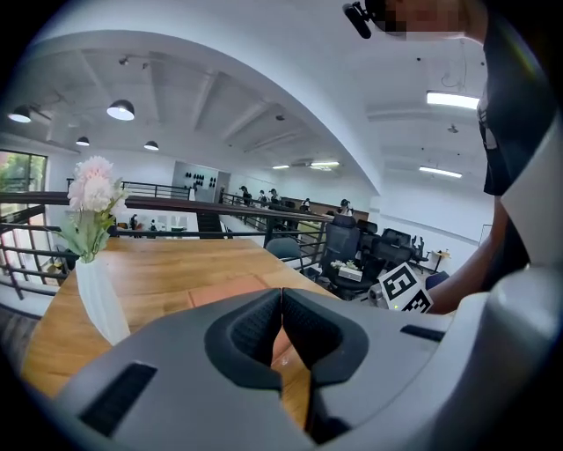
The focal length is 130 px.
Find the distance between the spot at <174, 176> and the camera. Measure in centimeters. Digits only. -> 472.3
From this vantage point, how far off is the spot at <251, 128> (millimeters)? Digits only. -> 4195
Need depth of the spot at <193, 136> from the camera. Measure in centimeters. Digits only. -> 442.4
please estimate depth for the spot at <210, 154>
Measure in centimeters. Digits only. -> 520.4
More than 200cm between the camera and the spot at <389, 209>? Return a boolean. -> True
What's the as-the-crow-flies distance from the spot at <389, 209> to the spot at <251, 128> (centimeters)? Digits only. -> 596.4
